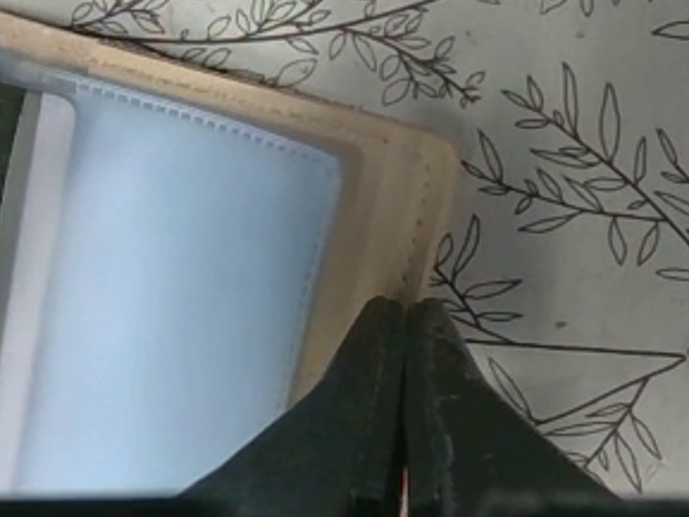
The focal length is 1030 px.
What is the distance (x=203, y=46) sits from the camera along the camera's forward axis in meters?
0.157

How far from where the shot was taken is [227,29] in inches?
6.11

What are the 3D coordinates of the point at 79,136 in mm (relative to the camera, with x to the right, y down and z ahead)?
(-41, -19, 163)

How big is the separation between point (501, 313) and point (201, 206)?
0.158ft

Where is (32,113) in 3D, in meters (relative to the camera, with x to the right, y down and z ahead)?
(-0.049, -0.023, 0.164)

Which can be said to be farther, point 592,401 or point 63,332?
point 63,332

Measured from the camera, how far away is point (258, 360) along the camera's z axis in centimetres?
16.1

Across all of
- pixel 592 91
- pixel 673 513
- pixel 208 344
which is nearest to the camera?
pixel 673 513

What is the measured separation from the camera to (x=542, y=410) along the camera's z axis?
15.1 centimetres

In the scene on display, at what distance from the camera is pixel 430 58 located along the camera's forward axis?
14.6 cm

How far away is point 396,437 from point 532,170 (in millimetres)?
59

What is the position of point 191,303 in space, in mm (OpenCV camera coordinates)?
(-23, 7, 162)

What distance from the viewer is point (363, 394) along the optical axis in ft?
0.343

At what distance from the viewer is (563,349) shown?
148mm

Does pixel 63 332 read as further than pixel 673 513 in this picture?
Yes

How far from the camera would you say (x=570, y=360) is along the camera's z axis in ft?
0.486

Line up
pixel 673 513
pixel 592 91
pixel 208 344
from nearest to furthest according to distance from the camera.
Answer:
1. pixel 673 513
2. pixel 592 91
3. pixel 208 344

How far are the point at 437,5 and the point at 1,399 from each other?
9.7 cm

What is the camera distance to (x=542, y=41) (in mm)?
140

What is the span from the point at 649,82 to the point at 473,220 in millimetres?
32

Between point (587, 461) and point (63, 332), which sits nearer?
point (587, 461)

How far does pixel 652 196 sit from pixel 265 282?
0.058 m
